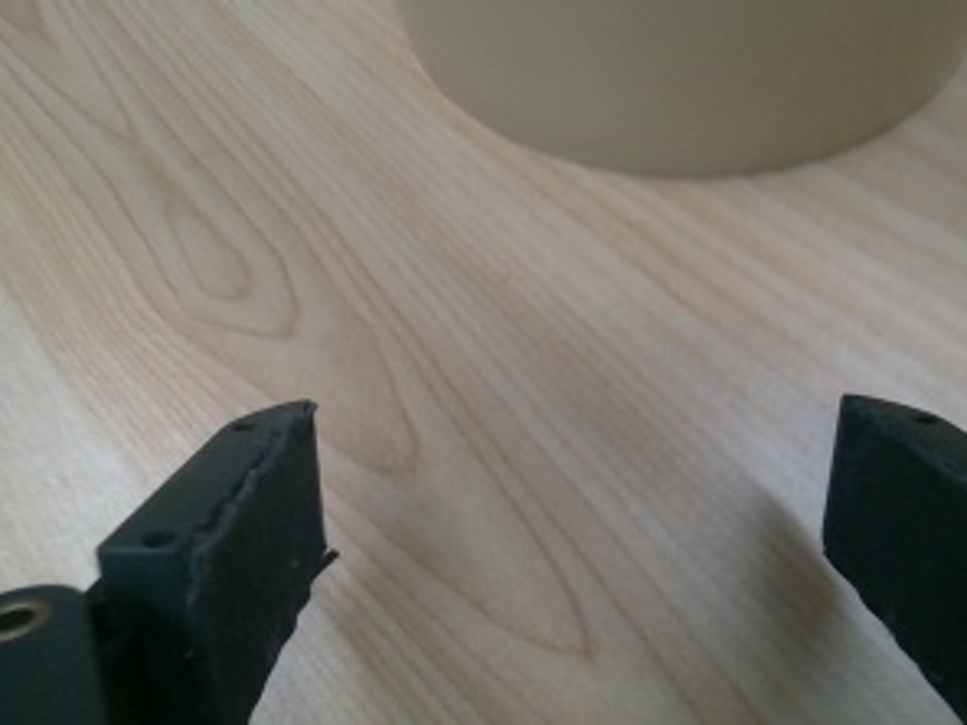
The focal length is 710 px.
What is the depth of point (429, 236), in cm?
13.8
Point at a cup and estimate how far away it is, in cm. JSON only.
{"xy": [648, 86], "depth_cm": 12.3}
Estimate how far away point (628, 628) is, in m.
0.104
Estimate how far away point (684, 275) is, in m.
0.131
